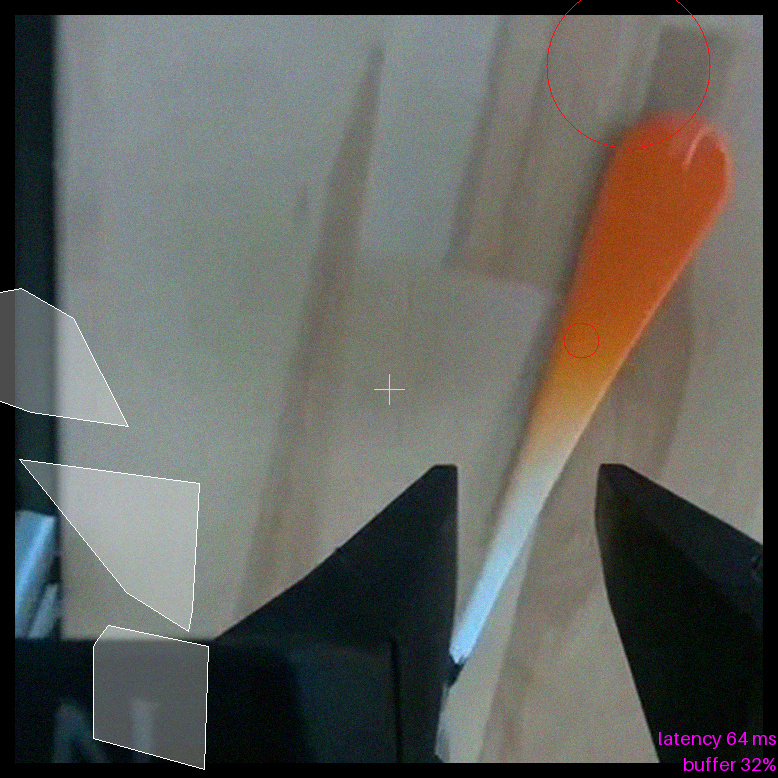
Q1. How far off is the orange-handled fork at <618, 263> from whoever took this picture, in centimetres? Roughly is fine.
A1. 12 centimeters

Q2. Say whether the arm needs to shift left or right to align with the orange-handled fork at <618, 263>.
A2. right

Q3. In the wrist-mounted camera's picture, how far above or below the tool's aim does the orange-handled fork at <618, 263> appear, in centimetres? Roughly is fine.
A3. 3 centimeters up

